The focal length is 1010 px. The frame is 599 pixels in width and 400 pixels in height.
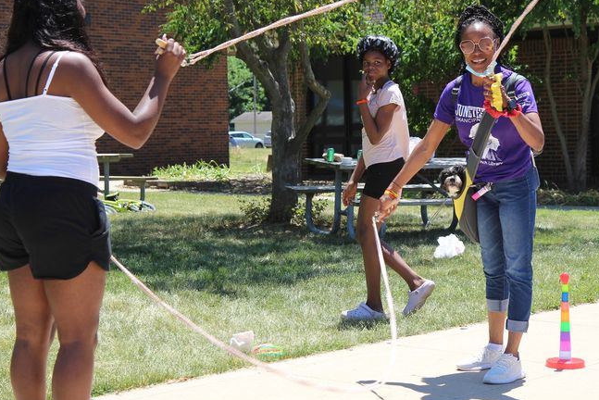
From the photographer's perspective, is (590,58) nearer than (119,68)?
Yes

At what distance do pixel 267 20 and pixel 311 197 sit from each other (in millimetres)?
2721

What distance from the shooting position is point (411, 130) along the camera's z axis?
72.4 feet

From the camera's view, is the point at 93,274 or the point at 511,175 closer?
the point at 93,274

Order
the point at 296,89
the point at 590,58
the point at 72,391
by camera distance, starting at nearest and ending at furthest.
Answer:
1. the point at 72,391
2. the point at 590,58
3. the point at 296,89

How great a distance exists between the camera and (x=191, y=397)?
5.57 m

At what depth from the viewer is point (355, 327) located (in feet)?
24.0

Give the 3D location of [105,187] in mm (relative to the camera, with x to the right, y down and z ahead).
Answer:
(-3678, -237, 19272)

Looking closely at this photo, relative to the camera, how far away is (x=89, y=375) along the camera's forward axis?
3.96 m

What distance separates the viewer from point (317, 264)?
1060cm

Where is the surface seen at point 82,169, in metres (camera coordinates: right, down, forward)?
(-0.84, -0.12, 3.93)

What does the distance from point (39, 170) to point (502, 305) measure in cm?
303

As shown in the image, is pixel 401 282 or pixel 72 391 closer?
pixel 72 391

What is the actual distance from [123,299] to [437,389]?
3.83 metres

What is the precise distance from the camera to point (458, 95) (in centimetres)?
578

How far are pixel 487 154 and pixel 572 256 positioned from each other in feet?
18.9

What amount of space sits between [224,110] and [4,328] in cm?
2119

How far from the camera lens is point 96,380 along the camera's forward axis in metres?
5.94

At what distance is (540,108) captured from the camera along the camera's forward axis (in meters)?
21.1

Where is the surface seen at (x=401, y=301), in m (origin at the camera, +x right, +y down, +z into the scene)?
(0.83, 0.83, 8.23)

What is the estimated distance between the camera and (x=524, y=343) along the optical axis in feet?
22.3

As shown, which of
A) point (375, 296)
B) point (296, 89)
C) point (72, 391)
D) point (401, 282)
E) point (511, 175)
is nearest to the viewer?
point (72, 391)

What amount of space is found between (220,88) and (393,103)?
21.4 m
